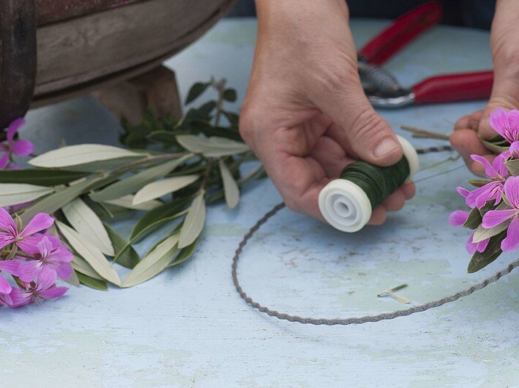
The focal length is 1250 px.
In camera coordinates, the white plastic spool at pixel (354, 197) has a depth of 692 millimetres.
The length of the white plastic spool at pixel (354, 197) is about 64 millimetres.
